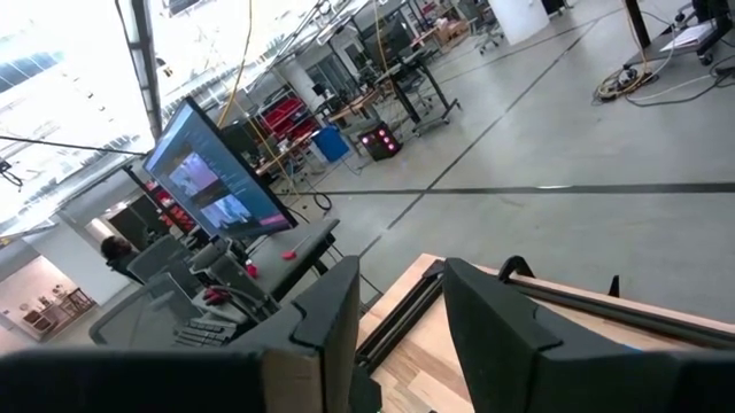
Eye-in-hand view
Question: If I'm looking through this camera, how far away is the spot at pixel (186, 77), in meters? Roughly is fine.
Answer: I'd say 4.76 m.

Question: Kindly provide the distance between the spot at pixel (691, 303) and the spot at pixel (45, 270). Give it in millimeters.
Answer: Close to 6008 mm.

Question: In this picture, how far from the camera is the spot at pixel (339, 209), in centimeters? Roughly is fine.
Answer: 497 cm, roughly.

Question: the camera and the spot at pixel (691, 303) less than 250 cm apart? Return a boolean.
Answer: true

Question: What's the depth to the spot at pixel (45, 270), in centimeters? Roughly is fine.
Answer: 450 cm or so.

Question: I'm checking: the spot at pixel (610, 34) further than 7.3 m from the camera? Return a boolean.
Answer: false

